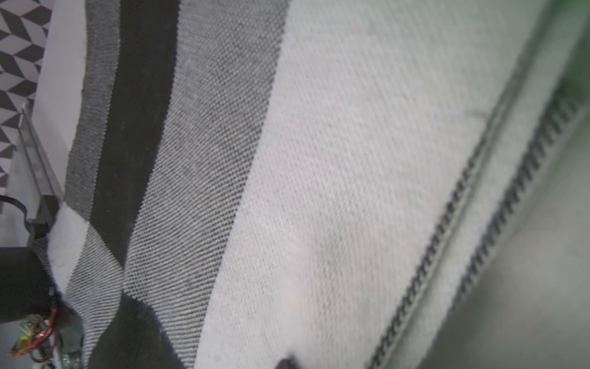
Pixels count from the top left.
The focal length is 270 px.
**How much larger is the depth of the spot at pixel (1,184) than that of the spot at pixel (107,199)?**
Approx. 288 millimetres.

**Estimate the extra distance from the camera to the spot at pixel (85,285) compared with the spot at pixel (191,363).**
Approx. 68 millimetres.

**Along the viewing direction, how far away is the spot at pixel (104,175)?**
Approx. 186 millimetres.

